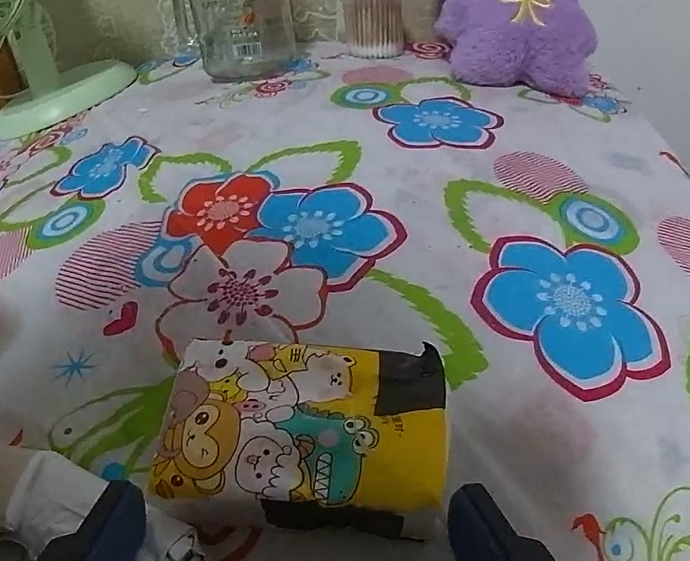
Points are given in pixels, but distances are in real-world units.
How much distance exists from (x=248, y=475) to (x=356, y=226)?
135 millimetres

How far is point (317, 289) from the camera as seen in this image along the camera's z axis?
18.7cm

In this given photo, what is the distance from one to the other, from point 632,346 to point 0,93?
2.411 feet

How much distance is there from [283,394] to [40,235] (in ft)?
0.677

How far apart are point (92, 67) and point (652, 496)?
0.611 m

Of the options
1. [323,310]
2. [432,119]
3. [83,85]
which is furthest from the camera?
[83,85]

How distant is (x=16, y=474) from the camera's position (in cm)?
11.1

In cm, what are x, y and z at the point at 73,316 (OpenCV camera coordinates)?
(-11.6, 1.2, 18.5)

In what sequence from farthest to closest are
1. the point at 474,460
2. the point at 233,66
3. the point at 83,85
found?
the point at 83,85
the point at 233,66
the point at 474,460

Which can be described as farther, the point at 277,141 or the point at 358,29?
the point at 358,29

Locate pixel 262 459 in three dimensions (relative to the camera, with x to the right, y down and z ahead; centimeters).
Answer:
(-1.9, 4.2, 10.7)

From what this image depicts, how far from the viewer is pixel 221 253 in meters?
0.209

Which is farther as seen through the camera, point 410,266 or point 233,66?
point 233,66

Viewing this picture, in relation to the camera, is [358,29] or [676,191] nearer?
[676,191]

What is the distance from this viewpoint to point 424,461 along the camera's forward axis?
0.106m

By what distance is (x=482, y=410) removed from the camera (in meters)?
0.142

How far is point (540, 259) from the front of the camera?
0.642 feet

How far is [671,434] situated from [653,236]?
0.119m

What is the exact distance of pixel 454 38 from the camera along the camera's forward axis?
0.369m

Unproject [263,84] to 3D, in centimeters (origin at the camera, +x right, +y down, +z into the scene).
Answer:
(-6.5, -17.0, 39.0)

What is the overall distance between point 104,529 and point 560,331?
0.156 metres

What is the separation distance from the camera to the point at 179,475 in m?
0.105

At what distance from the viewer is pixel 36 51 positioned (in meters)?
0.408
